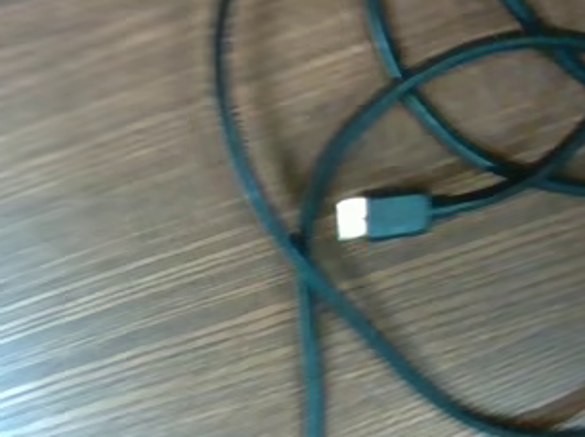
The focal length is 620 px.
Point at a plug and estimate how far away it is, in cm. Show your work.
Position in the image: (387, 216)
Edges: (337, 216), (431, 216)
Apparent size = 431 - 337 = 94 px
True size ~ 2.9 cm
Depth = focal length * true size / apparent size = 620 * 2.9 / 94 = 19.1 cm
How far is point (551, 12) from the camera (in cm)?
20.4
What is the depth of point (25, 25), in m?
0.21
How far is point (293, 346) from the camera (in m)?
0.21
